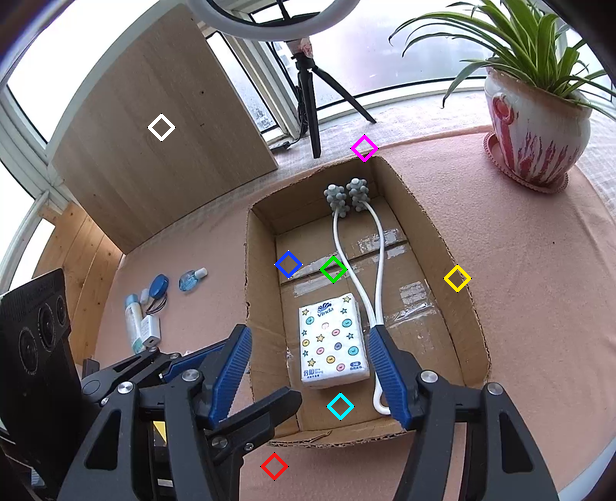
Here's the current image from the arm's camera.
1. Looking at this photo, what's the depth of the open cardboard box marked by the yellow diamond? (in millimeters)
Roughly 145 mm.
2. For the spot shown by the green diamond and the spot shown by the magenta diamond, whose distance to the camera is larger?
The spot shown by the magenta diamond.
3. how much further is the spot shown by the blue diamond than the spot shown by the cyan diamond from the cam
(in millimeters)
Roughly 100 mm.
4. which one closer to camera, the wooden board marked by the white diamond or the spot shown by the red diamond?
The spot shown by the red diamond.
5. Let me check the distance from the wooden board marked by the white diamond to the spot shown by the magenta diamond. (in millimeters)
Roughly 380 mm.
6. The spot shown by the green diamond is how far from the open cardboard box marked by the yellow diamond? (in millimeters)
Roughly 137 mm.
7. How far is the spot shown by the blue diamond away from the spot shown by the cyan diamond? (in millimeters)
Roughly 169 mm.
